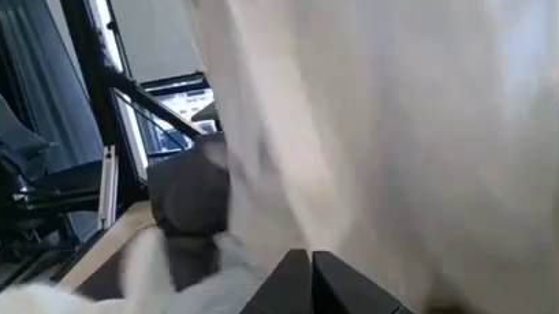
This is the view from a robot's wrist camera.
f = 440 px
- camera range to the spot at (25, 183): 866 mm
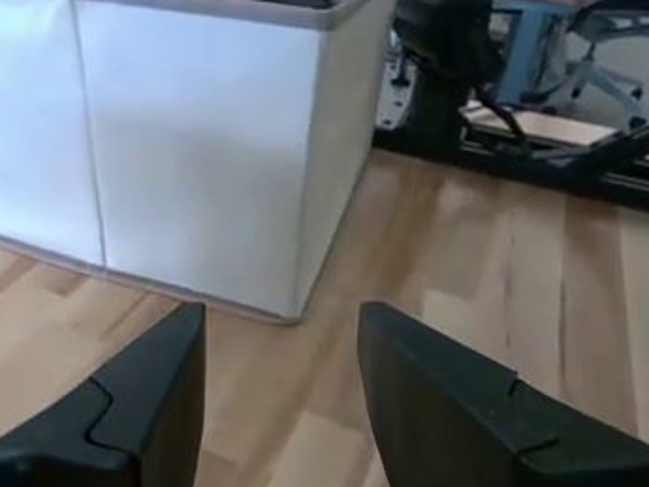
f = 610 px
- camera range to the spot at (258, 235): 390 mm
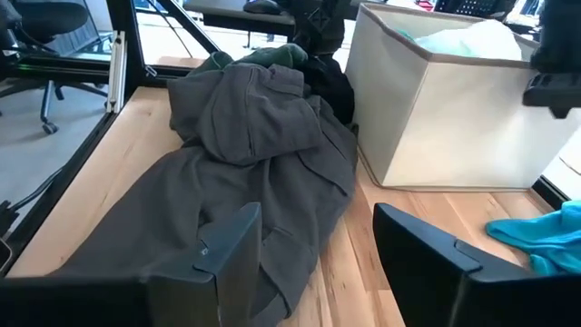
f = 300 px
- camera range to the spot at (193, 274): 57 mm
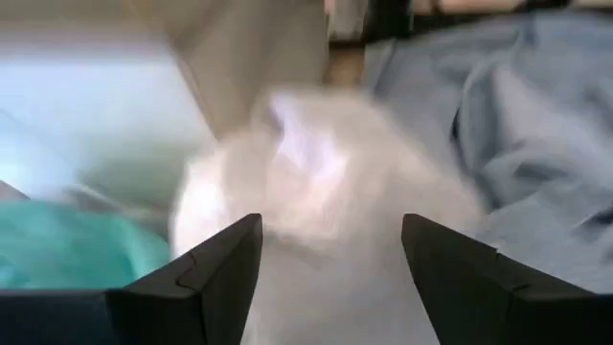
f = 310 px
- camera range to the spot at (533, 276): 63 mm
